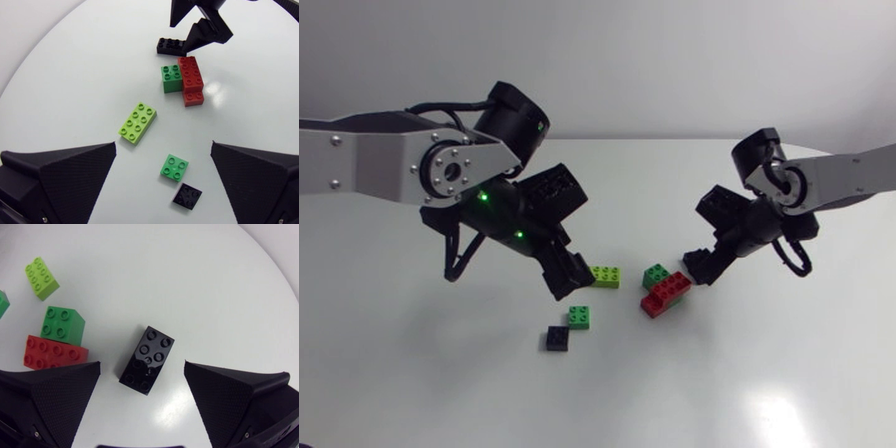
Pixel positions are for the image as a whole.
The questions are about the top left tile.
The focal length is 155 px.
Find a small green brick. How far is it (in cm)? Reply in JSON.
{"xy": [174, 166], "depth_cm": 20.7}
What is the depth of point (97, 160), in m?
0.08
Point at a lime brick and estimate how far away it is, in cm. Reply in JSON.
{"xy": [137, 122], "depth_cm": 23.6}
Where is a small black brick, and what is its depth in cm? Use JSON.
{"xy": [186, 195], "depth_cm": 18.8}
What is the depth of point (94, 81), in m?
0.30
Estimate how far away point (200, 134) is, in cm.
24.2
